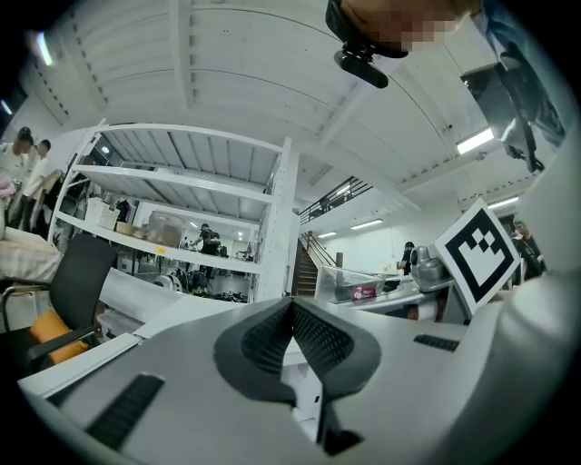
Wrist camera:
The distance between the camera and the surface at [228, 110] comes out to 4.5 ft.
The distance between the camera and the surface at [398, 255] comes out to 10.3 ft.
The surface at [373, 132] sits 4.9 ft from the camera.
